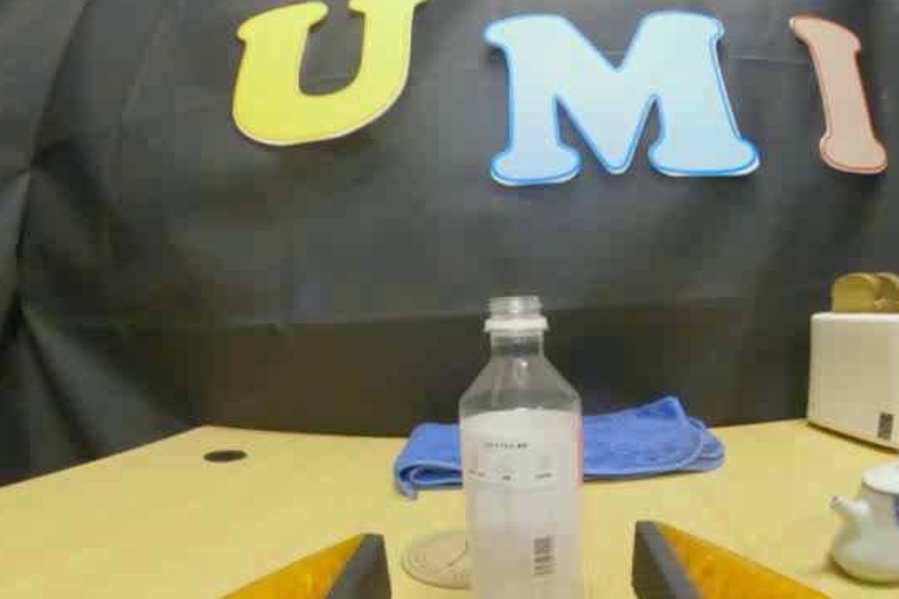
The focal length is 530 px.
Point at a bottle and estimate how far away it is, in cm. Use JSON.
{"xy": [517, 401], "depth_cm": 24.4}
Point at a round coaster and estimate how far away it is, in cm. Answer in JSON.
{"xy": [436, 558], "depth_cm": 34.9}
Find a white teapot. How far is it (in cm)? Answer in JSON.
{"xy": [891, 547], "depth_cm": 21.5}
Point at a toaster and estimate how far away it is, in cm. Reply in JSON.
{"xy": [891, 360], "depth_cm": 45.8}
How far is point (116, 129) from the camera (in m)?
0.730
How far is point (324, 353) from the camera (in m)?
0.720
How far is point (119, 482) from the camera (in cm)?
47.7
